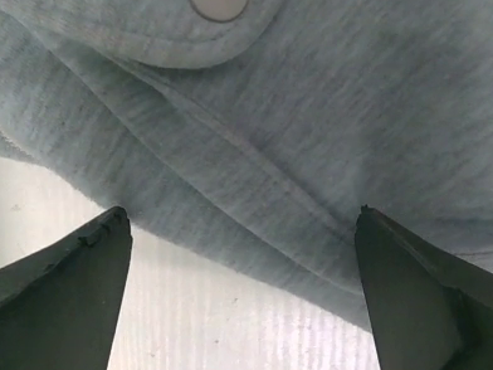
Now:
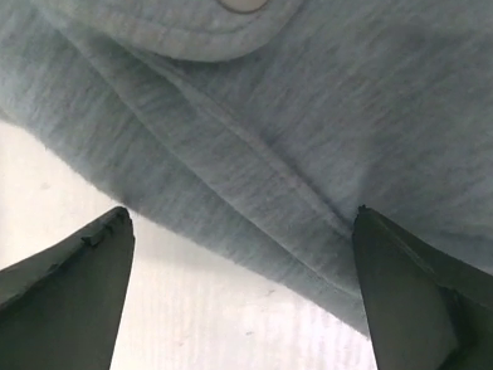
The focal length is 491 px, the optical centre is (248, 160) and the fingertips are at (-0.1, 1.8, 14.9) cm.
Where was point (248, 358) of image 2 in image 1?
[216, 366]
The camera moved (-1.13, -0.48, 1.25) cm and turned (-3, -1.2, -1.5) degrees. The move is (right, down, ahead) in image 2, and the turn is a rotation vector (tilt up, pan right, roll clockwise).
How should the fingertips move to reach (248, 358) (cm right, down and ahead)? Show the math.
Match in image 1: (216, 366)
Lens distortion: small
Without the rotation = (216, 366) rotated by (3, 1.2, 1.5) degrees = (222, 335)
Parallax in x = 222 - 248 = -26 px
Pixels from centre = 222 - 248 = -26 px
Depth = (focal length * move right - pixels from centre * move ahead) / parallax = (491 * (-1.13) - (-26) * 1.25) / (-26) = (-554.83 - (-32.5)) / (-26) = -522.33 / (-26) = 20.1 cm
Right of the camera = (x - centre x) * depth / focal length = (248 - 248) * 20.1 / 491 = 0.0 cm
Down from the camera = (y - centre y) * depth / focal length = (358 - 160) * 20.1 / 491 = 8.1 cm
Offset = (right, down, depth) - fingertips = (0.0, 8.1, 20.1) - (-0.1, 1.8, 14.9) = (0.1, 6.3, 5.2) cm
Would closing now pinch that exact spot? no
